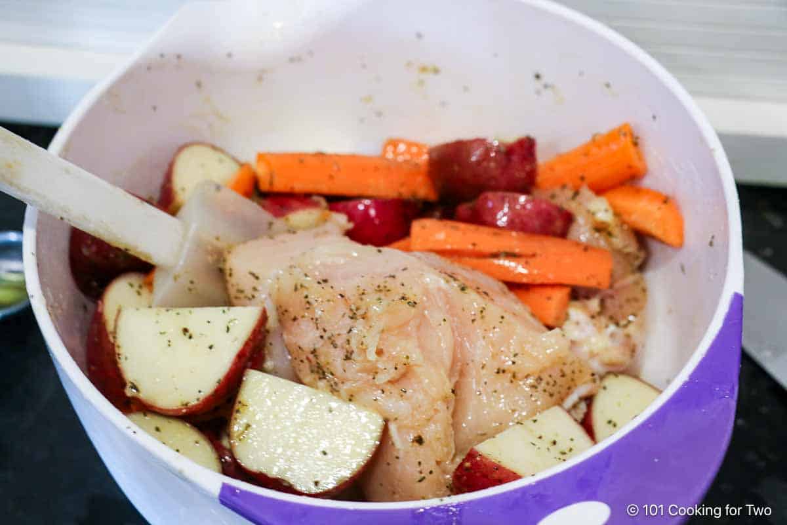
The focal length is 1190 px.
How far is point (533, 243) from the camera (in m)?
0.464
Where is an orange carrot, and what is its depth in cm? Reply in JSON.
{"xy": [514, 253], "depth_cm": 46.3}
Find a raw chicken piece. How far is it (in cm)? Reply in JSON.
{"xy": [405, 348], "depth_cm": 39.3}
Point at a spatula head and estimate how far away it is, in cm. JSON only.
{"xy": [208, 245], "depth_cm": 43.5}
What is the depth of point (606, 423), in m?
0.420
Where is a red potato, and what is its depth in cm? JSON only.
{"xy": [300, 436], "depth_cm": 37.9}
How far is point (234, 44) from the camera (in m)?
0.479
